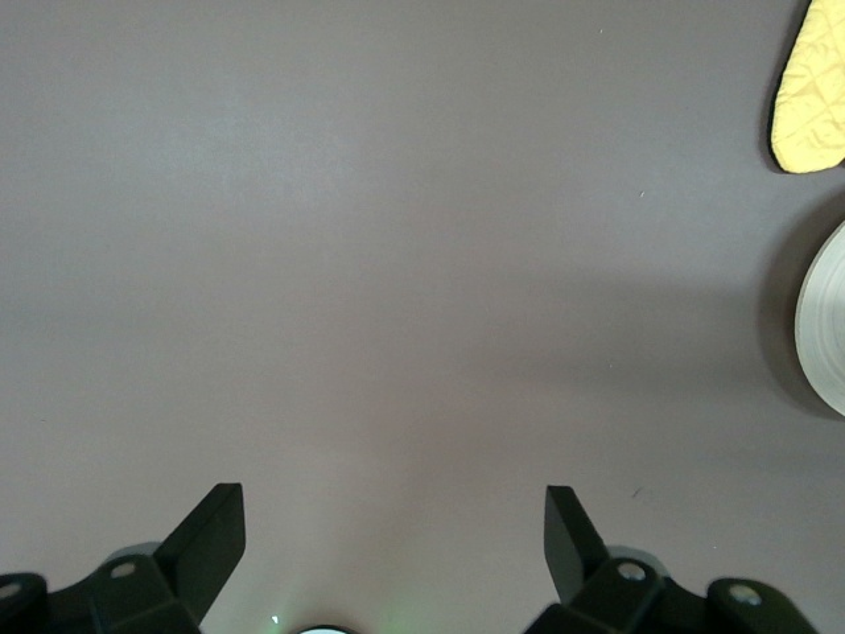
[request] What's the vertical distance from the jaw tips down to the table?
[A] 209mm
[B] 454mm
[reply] B
